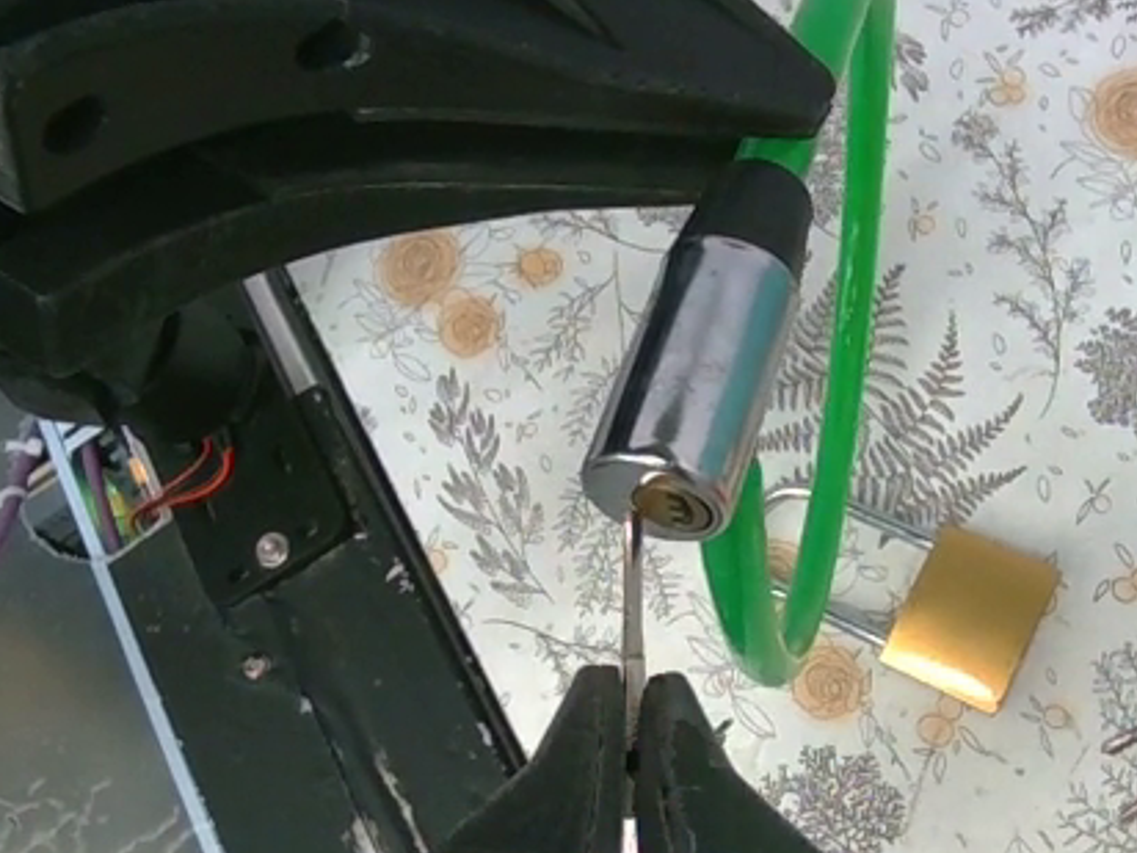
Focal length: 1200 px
In terms of the image's left and right, which way does the brass padlock go to reach the cylinder? Left.
From what you can see, is the cylinder too wide to fit between fingers opened to 4 cm? Write 1 for yes and 0 for no. 0
Depth relative to the camera, the brass padlock vs the cylinder: closer or farther? Farther.
To get to the brass padlock, what vertical direction in the photo does the cylinder need to move in? Down.
